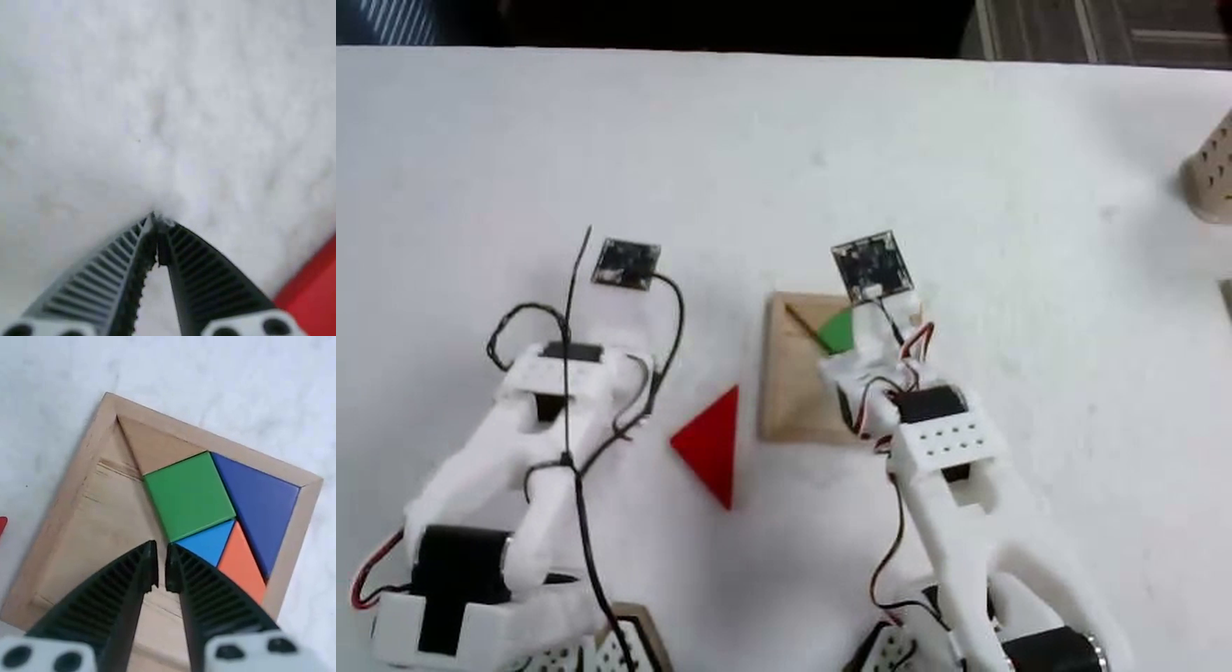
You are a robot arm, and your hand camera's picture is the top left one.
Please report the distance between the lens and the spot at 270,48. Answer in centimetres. 10.0
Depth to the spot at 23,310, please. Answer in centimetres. 12.3
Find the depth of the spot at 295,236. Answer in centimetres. 11.3
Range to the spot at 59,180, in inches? 4.4
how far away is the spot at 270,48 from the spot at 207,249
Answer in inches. 2.6
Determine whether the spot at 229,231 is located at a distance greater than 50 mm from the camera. Yep.
